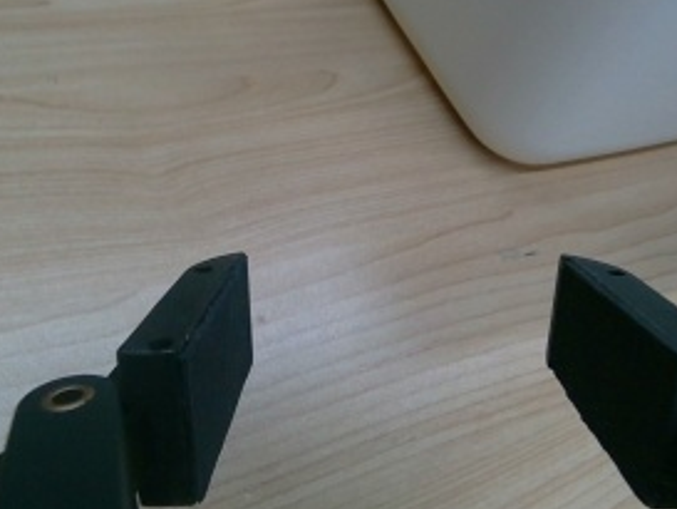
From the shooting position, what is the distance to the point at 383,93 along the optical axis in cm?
26.0

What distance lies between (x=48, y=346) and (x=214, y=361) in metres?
0.109

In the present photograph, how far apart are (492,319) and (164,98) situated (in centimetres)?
16.1

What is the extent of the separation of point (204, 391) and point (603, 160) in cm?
25.8

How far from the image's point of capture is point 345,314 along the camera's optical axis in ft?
0.630

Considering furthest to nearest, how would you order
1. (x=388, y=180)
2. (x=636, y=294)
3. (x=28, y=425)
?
1. (x=388, y=180)
2. (x=636, y=294)
3. (x=28, y=425)

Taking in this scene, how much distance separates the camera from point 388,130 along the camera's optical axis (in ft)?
0.810

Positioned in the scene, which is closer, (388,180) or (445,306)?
(445,306)

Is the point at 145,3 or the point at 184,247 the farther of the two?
the point at 145,3

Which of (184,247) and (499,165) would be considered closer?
(184,247)

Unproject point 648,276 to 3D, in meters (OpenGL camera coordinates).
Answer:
(0.138, -0.010, -0.235)

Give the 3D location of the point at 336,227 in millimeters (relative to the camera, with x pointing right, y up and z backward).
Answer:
(-1, 11, -211)

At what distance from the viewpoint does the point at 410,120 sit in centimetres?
25.3

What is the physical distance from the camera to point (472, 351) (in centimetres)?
19.5

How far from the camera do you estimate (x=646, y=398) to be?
0.074 m

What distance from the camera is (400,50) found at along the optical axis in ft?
0.919

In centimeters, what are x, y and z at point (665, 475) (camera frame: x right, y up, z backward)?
(4.5, -3.0, -7.1)

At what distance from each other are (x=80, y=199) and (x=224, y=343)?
0.440 feet

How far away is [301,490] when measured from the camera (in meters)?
0.158

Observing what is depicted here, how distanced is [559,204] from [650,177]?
2.60 inches

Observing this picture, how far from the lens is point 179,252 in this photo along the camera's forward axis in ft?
0.625

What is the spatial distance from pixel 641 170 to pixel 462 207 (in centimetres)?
11.3

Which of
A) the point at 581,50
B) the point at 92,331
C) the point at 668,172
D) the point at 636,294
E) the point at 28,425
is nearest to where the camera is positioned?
the point at 28,425
